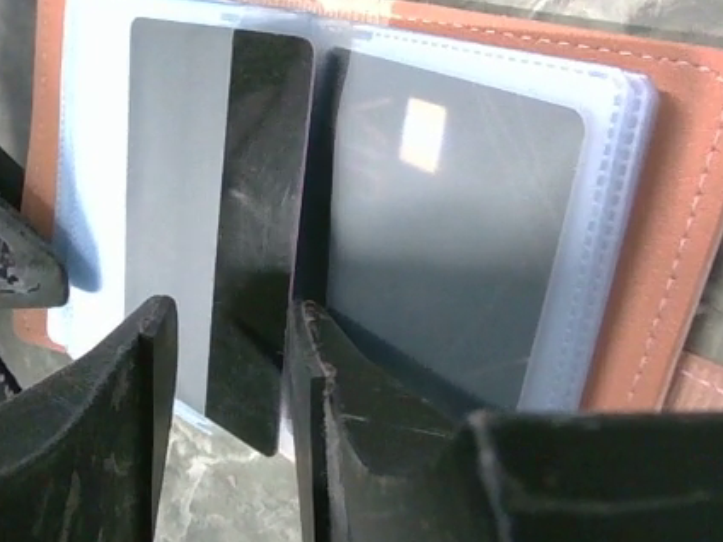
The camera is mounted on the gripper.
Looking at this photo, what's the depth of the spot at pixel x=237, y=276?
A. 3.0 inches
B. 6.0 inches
B. 6.0 inches
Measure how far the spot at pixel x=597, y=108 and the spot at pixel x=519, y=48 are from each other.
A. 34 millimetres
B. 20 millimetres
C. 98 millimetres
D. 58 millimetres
B. 20 millimetres
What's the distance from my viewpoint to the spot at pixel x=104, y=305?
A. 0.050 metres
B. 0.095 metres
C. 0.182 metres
C. 0.182 metres
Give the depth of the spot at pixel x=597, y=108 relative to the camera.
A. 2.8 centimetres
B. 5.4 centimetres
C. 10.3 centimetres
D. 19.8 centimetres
C. 10.3 centimetres
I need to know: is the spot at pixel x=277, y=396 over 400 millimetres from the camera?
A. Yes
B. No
B. No
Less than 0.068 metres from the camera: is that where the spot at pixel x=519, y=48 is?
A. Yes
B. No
B. No
